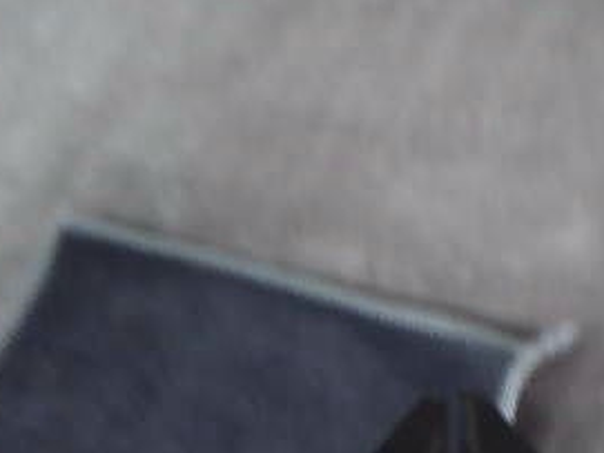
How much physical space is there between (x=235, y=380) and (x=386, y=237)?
77 mm

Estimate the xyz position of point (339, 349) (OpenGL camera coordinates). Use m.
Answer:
(0.014, -0.044, -0.366)

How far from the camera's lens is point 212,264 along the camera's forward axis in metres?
0.419

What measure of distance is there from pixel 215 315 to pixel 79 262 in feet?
0.282

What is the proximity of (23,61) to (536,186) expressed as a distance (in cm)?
33.3

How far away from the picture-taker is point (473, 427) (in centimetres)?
11.4

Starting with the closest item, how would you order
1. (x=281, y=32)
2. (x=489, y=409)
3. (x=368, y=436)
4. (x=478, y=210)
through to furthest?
(x=489, y=409), (x=368, y=436), (x=478, y=210), (x=281, y=32)

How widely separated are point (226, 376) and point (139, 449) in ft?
0.133

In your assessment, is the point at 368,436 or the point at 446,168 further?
the point at 446,168

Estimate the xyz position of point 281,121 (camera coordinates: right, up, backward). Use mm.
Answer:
(-9, 46, -451)

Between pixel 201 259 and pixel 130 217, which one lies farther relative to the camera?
pixel 130 217

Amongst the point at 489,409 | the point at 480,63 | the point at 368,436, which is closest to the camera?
the point at 489,409

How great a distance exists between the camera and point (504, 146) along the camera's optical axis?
1.239 feet

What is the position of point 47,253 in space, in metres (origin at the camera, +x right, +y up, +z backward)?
(-0.112, -0.012, -0.475)

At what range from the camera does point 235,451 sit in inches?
14.39

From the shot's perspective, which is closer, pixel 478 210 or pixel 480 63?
pixel 478 210

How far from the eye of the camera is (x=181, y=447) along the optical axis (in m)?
0.378

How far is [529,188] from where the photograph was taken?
36.2 centimetres

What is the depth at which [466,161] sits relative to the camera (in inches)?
15.10

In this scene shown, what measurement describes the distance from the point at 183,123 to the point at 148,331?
111 mm

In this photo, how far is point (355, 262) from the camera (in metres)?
0.386

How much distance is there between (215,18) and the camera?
517 mm

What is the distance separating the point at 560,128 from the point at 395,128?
0.240 feet
